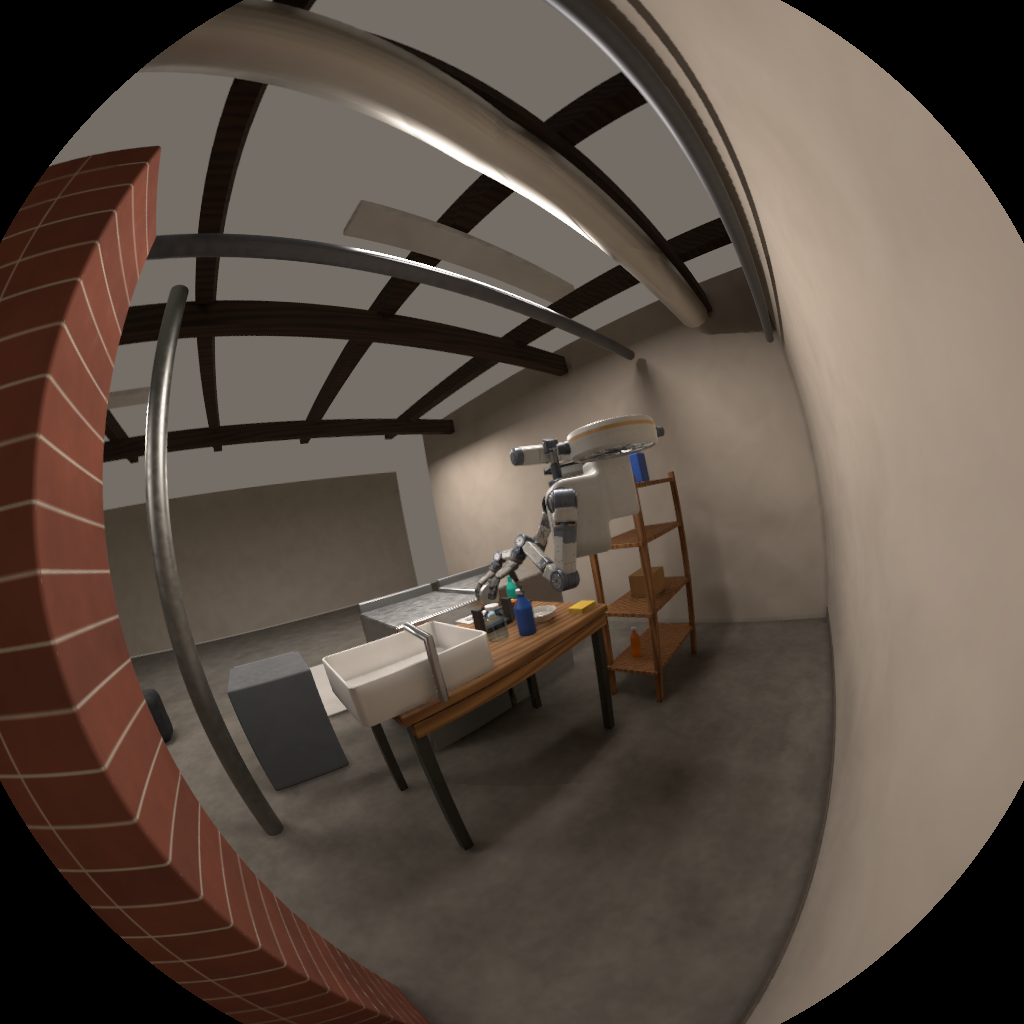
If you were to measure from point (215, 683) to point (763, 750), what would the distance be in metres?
5.378

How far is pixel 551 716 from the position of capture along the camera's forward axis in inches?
80.10

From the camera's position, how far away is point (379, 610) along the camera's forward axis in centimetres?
231.1

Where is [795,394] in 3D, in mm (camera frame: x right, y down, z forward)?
(2264, -938, 2024)

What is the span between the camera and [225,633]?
5343mm

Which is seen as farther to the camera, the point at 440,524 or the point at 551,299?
the point at 440,524

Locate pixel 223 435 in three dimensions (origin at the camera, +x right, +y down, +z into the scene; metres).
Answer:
(-3.224, -0.855, 2.894)

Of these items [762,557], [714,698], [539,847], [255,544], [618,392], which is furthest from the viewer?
[255,544]

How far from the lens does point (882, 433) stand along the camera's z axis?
1.318 feet

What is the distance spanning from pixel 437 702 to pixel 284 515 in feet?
24.743

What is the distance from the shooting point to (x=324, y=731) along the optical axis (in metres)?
1.601

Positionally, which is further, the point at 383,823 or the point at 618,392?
the point at 618,392

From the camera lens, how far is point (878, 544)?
0.533 metres

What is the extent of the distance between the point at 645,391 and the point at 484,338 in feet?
5.142

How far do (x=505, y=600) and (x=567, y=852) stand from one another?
128.1cm

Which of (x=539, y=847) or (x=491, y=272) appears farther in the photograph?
(x=491, y=272)

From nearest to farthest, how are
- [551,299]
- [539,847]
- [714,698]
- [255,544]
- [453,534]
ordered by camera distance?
[539,847] → [714,698] → [551,299] → [453,534] → [255,544]

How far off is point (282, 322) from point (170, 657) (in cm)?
660.0

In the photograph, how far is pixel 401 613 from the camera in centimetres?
211.9

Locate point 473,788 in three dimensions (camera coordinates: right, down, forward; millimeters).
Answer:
(-201, 1446, 1416)

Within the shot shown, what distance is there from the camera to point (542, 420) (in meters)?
3.955

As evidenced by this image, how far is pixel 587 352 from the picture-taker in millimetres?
3376

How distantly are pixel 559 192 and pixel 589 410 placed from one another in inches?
102.30
